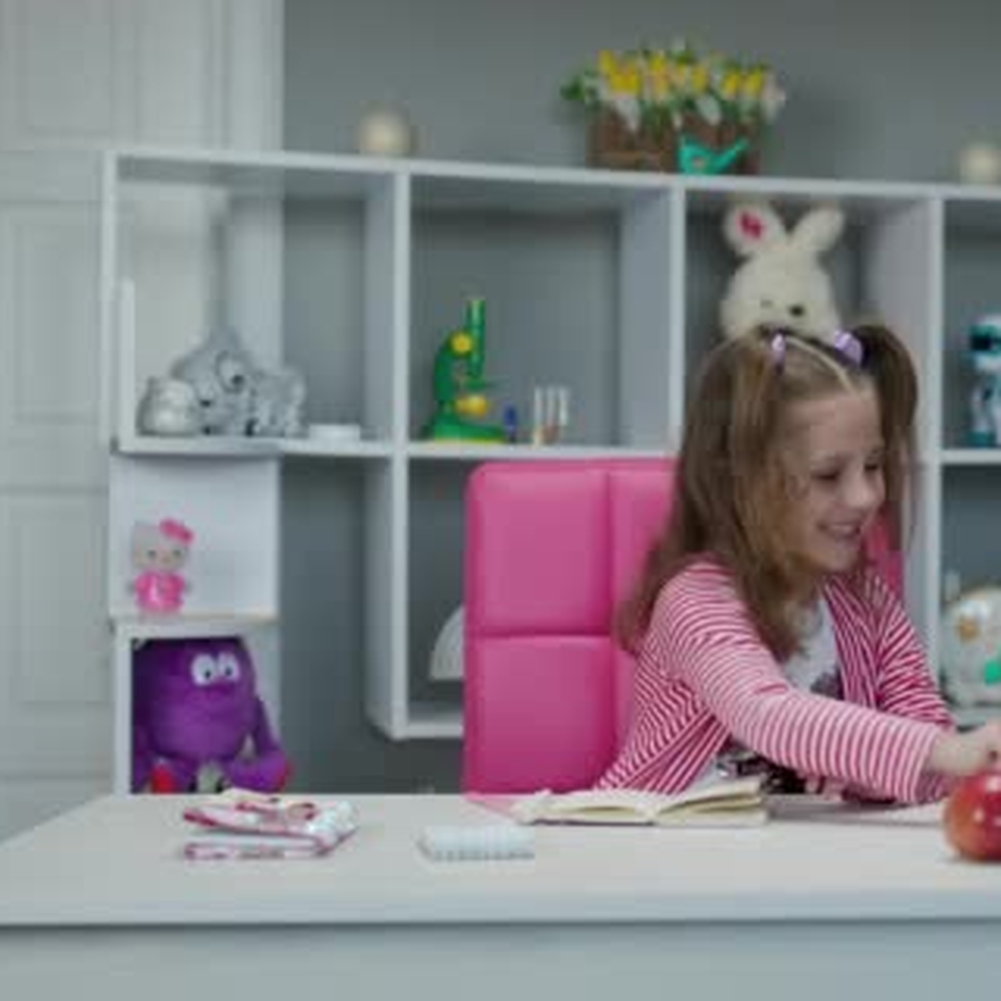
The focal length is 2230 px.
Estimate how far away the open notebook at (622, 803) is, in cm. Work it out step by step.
Edges: (509, 813), (766, 800)
Actual size ≈ 20.0 cm
Apparent size = √((766 - 509)² + (813 - 800)²) = 257 px
Distance = focal length × actual size / apparent size = 2230 × 20.0 / 257 = 173.5 cm
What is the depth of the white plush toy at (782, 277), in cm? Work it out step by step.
Edges: (743, 199), (743, 335)
Actual size ≈ 22.0 cm
Apparent size = 335 - 199 = 136 px
Distance = focal length × actual size / apparent size = 2230 × 22.0 / 136 = 360.7 cm
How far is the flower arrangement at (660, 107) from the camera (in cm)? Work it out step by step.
Edges: (561, 96), (783, 107)
Actual size ≈ 35.7 cm
Apparent size = √((783 - 561)² + (107 - 96)²) = 222 px
Distance = focal length × actual size / apparent size = 2230 × 35.7 / 222 = 358.6 cm
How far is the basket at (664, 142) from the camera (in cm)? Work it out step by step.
Edges: (586, 139), (758, 151)
Actual size ≈ 27.6 cm
Apparent size = √((758 - 586)² + (151 - 139)²) = 172 px
Distance = focal length × actual size / apparent size = 2230 × 27.6 / 172 = 357.8 cm
